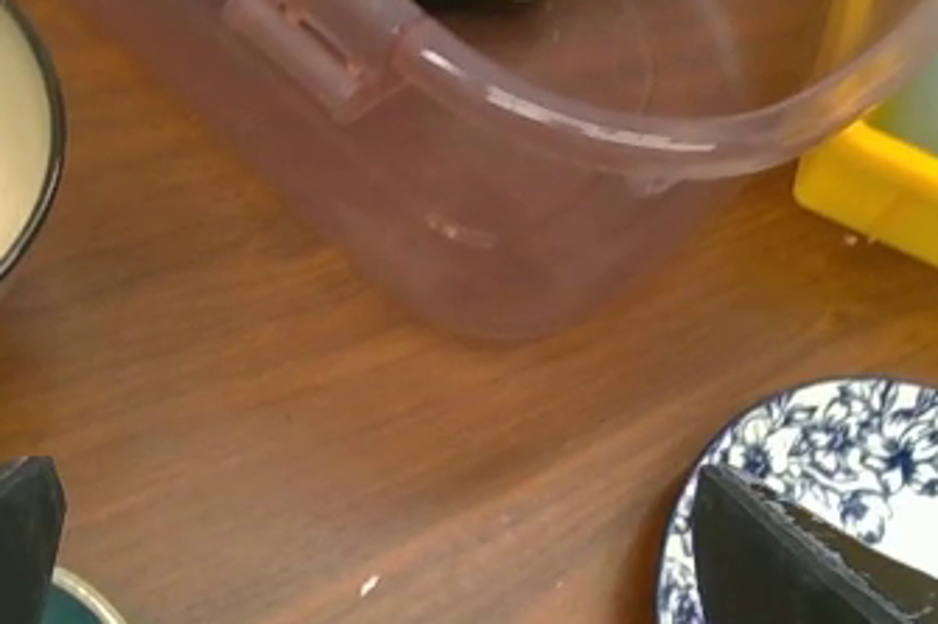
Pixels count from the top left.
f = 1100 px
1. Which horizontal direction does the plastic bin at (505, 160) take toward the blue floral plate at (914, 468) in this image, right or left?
right
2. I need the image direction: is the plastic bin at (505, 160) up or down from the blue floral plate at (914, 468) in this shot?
up
